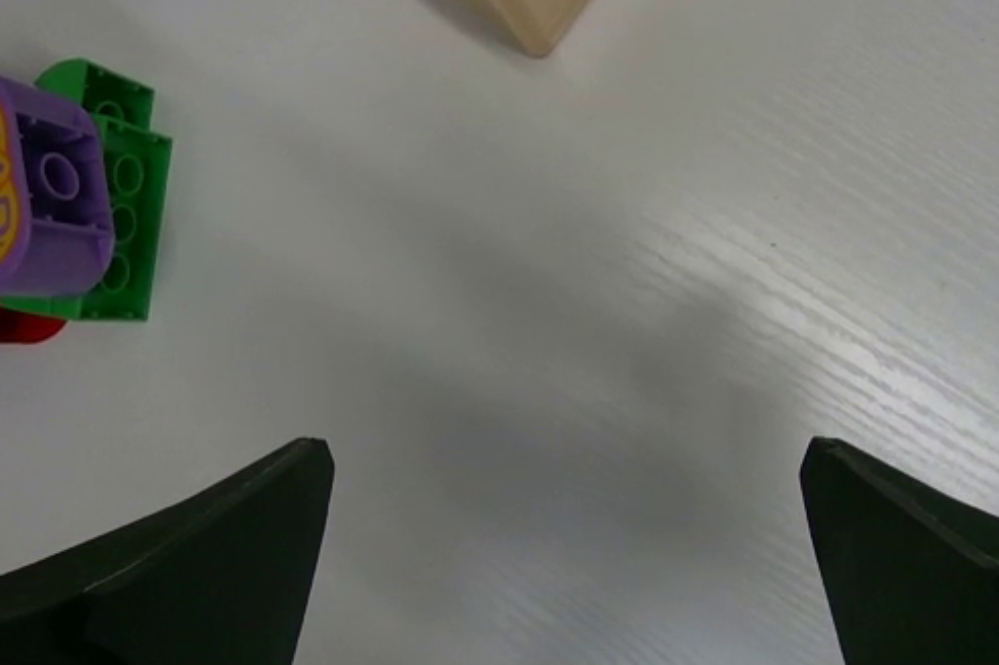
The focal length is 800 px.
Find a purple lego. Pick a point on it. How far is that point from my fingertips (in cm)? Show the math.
Where the fingertips would meet: at (563, 462), depth ≈ 14.9 cm
Purple lego: at (39, 215), depth ≈ 21.5 cm
Forward = object depth − fingertip depth = 21.5 − 14.9 = 6.6 cm
Right of the fingertips ≈ -14.4 cm
Down from the fingertips ≈ -5.7 cm
Distance = √(forward² + right² + down²) = √(6.6² + (-14.4)² + (-5.7)²) = 16.8 cm
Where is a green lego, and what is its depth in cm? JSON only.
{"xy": [84, 82], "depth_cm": 23.8}
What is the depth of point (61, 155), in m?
0.221
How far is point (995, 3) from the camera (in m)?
0.228
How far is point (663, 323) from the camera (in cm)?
24.5
